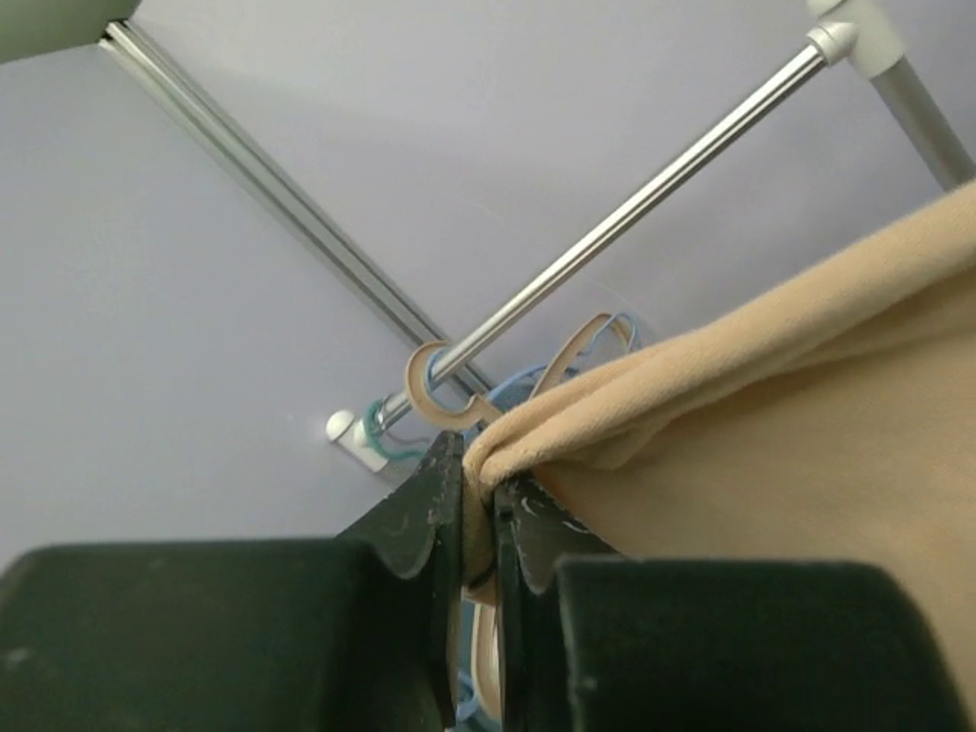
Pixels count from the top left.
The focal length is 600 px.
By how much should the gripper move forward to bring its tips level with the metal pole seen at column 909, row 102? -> Approx. 27.0 centimeters
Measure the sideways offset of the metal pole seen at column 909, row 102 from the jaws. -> Right by 25.1 centimeters
